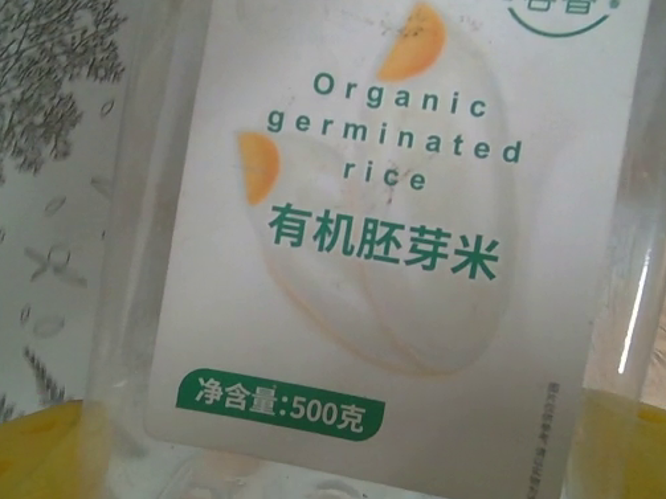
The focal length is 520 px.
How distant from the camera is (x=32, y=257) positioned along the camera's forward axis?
152mm

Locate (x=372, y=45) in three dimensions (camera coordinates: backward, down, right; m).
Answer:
(-0.072, -0.029, 0.006)

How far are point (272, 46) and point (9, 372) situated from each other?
0.138 meters

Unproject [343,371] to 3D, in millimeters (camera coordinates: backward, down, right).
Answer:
(-75, 17, 2)

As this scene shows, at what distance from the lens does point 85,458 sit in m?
0.072

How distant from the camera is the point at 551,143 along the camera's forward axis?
0.233ft

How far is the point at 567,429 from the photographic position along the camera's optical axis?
7.3 centimetres

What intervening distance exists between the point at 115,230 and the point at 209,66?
8.8 centimetres

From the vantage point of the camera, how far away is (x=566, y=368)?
0.240 feet

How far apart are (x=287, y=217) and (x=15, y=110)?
0.403 feet

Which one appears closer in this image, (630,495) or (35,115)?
(630,495)

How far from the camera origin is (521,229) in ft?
0.236

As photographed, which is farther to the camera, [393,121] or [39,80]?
[39,80]

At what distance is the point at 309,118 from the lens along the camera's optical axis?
73mm

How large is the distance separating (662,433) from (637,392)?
0.070m

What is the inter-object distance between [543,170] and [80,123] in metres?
0.132

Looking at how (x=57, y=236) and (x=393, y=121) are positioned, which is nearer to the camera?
(x=393, y=121)

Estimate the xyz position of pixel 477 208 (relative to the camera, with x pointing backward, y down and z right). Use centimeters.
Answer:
(-7.2, -0.6, 2.0)

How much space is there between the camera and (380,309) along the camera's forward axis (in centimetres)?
7.4

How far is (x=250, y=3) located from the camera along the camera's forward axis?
7.2cm
